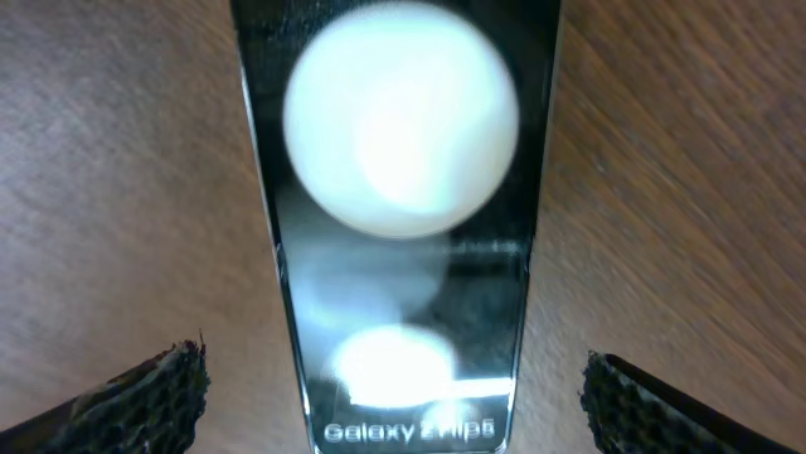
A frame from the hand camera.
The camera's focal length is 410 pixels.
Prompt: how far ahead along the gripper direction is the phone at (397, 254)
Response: ~2.9 cm.

